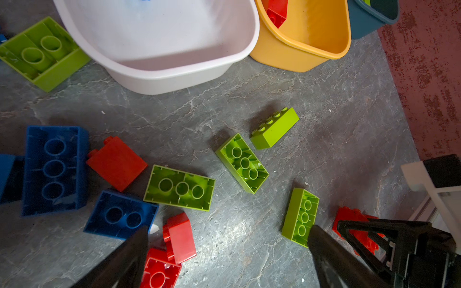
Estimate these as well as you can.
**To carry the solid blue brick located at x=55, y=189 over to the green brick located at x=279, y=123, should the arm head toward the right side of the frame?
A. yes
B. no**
A.

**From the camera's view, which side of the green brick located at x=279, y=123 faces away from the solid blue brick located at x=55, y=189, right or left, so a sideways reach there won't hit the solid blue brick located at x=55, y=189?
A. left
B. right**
B.

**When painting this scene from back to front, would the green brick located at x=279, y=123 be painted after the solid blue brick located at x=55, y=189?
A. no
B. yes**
A.

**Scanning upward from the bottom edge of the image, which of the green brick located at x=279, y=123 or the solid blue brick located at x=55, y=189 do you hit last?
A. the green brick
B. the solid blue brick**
A.

